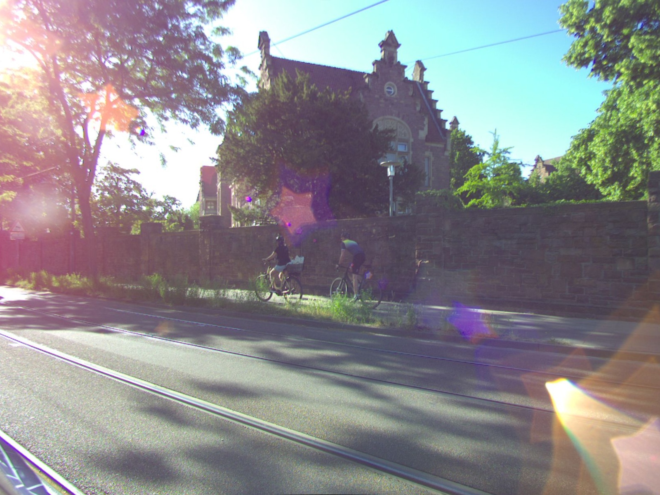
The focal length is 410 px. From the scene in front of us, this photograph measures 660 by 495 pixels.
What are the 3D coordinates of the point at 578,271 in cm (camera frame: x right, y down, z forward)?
(513, 48, 850)

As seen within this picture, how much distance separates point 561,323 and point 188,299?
350 inches

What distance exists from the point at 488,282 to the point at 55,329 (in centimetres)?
959

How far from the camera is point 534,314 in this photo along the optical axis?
8741 millimetres

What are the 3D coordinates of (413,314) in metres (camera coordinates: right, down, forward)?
(1.80, 1.41, 8.90)

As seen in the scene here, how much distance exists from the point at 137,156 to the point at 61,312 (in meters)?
11.3

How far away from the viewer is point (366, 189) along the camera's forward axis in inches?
736

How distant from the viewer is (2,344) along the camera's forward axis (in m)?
6.97

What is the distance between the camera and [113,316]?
10.5m

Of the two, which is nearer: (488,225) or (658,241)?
(658,241)

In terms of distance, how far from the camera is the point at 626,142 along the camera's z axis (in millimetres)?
14320

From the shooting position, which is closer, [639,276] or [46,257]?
[639,276]

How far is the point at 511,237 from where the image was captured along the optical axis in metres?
9.21

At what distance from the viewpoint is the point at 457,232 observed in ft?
33.0

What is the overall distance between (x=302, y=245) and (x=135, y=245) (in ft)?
36.1

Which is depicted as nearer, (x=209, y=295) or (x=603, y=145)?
(x=209, y=295)

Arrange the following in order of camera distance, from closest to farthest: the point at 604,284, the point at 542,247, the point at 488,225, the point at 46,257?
the point at 604,284, the point at 542,247, the point at 488,225, the point at 46,257

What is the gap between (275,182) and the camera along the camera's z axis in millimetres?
18199

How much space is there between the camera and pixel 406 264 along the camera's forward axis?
1092 centimetres

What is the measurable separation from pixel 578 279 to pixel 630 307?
98cm

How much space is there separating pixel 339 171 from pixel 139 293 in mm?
8874

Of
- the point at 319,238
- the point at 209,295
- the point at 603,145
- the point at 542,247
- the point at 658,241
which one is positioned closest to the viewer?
the point at 658,241

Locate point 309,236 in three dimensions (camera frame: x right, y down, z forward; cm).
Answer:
(-63, -34, 1308)
